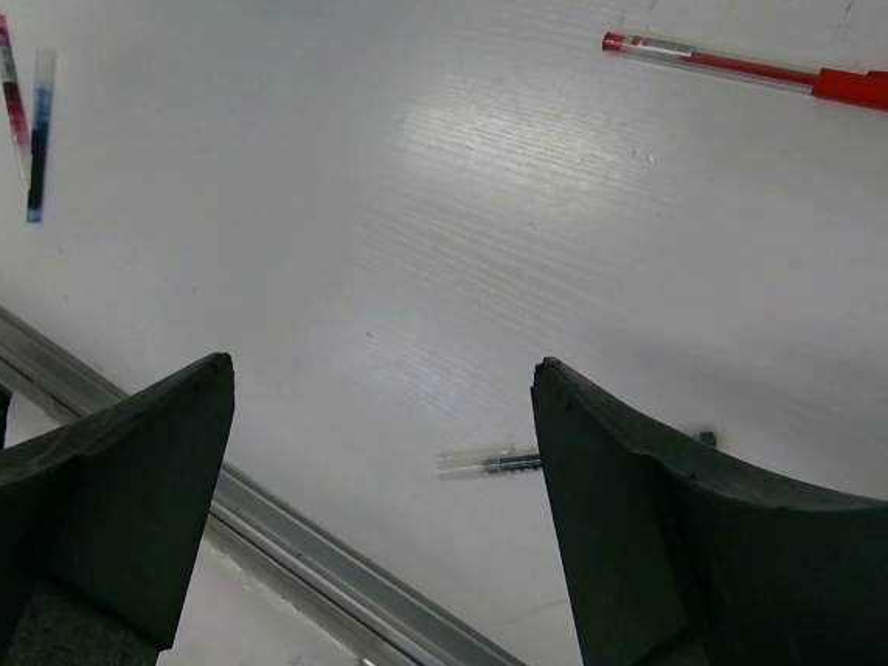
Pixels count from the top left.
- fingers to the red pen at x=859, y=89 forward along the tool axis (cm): 12.0
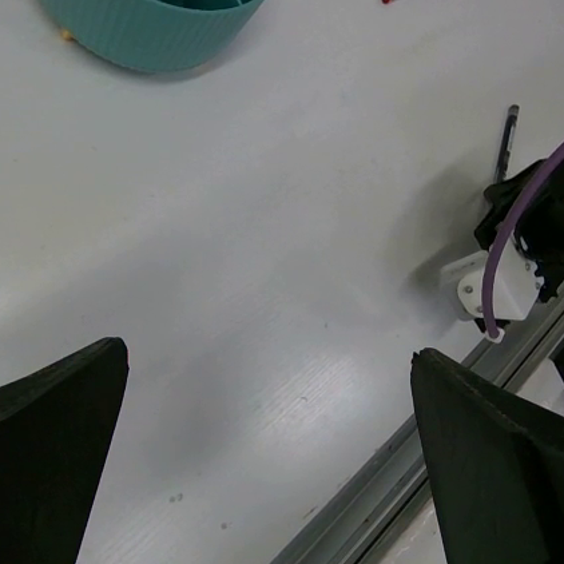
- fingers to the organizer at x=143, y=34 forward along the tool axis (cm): 22.1
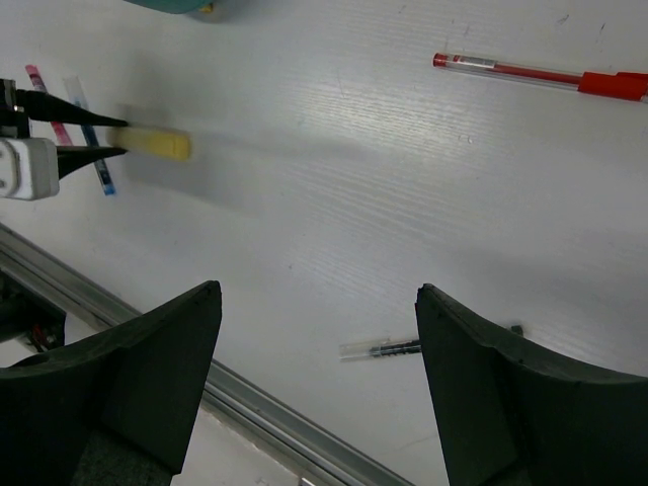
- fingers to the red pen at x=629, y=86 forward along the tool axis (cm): 11.1
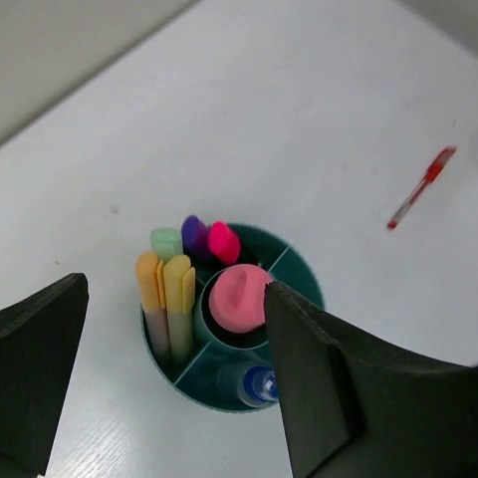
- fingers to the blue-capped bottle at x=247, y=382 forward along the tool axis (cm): 1.2
